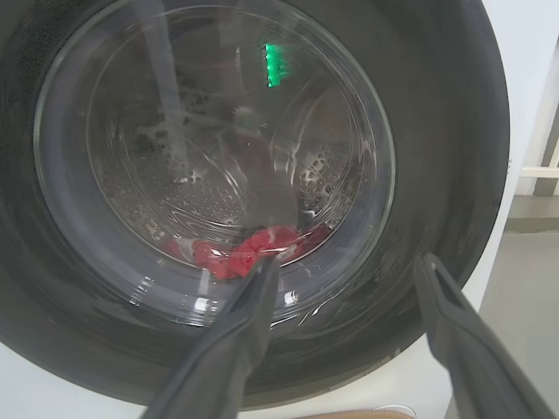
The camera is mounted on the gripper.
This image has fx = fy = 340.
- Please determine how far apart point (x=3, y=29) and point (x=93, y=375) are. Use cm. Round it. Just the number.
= 29
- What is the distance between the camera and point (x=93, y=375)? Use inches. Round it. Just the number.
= 14
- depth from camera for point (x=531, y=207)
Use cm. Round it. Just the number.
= 128
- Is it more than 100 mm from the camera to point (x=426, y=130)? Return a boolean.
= true
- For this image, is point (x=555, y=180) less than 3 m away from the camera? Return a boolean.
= true
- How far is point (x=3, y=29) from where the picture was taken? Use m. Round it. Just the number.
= 0.25
